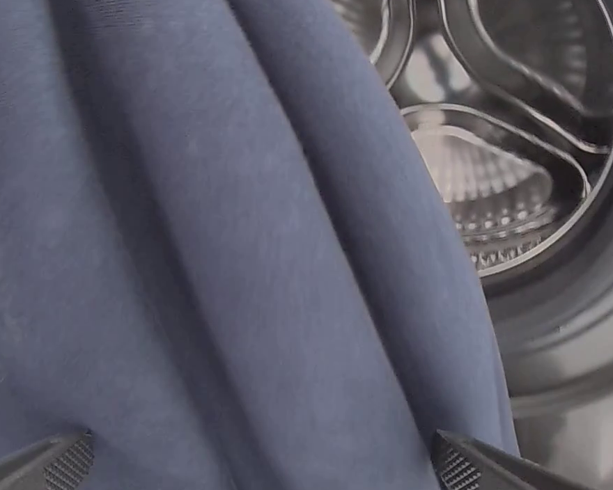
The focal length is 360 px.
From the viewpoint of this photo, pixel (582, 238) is 220 mm away.
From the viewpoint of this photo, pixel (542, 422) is 246 mm away.
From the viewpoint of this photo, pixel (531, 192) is 444 mm away.
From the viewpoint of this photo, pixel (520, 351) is 229 mm away.
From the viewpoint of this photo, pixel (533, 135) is 405 mm away.
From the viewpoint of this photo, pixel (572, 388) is 224 mm away.
